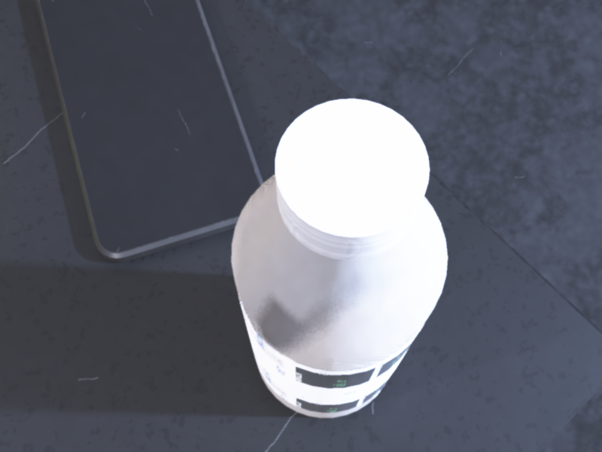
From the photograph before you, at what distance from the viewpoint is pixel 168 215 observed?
299 mm

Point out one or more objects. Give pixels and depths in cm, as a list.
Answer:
- bottle (337,259): 15.0 cm

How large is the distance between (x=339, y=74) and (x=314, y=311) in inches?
37.40

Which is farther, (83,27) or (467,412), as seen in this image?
(83,27)

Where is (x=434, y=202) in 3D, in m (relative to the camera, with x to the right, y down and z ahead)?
(0.058, -0.010, 0.310)

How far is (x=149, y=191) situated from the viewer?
0.993 feet

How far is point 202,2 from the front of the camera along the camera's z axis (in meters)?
0.350

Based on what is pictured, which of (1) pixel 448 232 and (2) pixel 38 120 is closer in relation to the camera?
(1) pixel 448 232

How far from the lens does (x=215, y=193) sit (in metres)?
0.302

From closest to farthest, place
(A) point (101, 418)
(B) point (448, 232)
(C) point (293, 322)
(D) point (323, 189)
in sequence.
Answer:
(D) point (323, 189), (C) point (293, 322), (A) point (101, 418), (B) point (448, 232)

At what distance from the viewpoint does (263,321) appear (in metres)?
0.175

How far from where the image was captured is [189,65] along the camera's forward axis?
32.7 cm

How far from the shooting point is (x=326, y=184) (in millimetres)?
138

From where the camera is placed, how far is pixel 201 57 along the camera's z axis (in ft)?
1.077

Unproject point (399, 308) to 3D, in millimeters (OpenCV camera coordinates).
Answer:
(23, 19, 167)

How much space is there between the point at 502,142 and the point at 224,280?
32.25 inches

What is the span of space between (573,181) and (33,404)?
0.892 m

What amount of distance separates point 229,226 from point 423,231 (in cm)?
14.7
